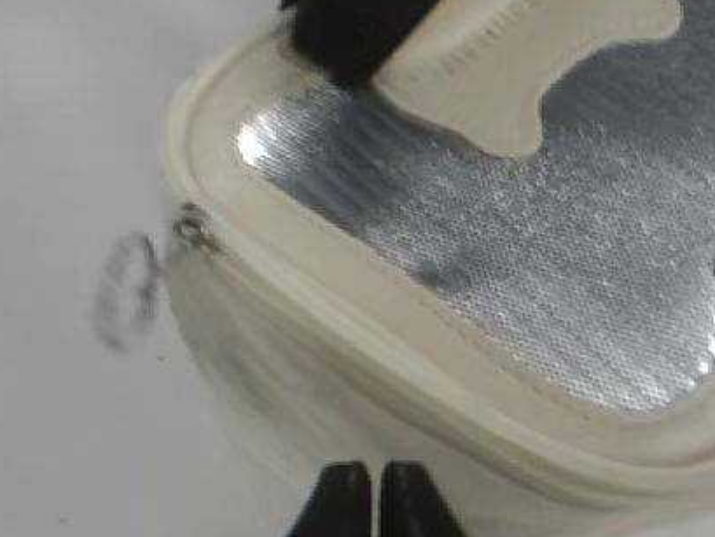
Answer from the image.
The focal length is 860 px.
Give the depth of the zipper track seen at [367, 331] relative to the camera.
(a) 16.6 cm
(b) 8.4 cm
=> (a) 16.6 cm
What's the camera depth reading for the spot at pixel [707, 387]?
(a) 36.5 cm
(b) 16.7 cm
(c) 24.7 cm
(d) 11.3 cm
=> (b) 16.7 cm
Does the spot at pixel [357, 235] fall at a range of less than 30 cm from the camera?
(a) Yes
(b) No
=> (a) Yes
Need depth of the spot at pixel [612, 462] from the camera.
(a) 1.6 cm
(b) 7.3 cm
(c) 15.6 cm
(d) 3.4 cm
=> (c) 15.6 cm
Say which is nearer to the lens: the spot at pixel [673, 340] or the spot at pixel [124, 123].
(a) the spot at pixel [124, 123]
(b) the spot at pixel [673, 340]
=> (b) the spot at pixel [673, 340]
